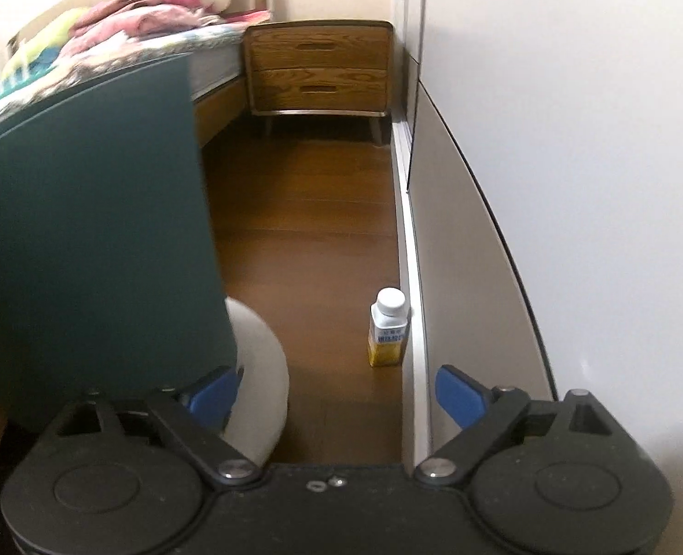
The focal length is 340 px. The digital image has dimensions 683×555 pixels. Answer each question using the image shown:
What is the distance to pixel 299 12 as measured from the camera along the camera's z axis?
1079mm

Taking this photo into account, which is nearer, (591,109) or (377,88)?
(591,109)

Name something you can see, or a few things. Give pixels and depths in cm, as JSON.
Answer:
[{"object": "small yellow white-capped bottle", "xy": [388, 329], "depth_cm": 46.3}]

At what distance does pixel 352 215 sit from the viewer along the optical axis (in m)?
0.81

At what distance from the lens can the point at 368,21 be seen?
833mm

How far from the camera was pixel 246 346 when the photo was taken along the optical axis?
1.116 feet

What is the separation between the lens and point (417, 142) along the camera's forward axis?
587 millimetres

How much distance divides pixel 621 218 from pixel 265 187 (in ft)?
2.96

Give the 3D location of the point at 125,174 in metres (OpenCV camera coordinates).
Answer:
(-0.095, -0.046, 0.125)

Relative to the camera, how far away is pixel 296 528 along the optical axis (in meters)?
0.04

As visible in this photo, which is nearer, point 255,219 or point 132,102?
point 132,102

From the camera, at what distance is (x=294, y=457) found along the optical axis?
419 millimetres

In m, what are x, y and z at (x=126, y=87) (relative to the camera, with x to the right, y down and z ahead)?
(-0.090, -0.081, 0.106)

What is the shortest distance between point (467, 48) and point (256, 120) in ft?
3.42

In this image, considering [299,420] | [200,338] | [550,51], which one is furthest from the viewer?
[299,420]

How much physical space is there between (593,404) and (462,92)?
292 millimetres

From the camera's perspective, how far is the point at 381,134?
1119 millimetres

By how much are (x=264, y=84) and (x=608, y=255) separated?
3.813 ft
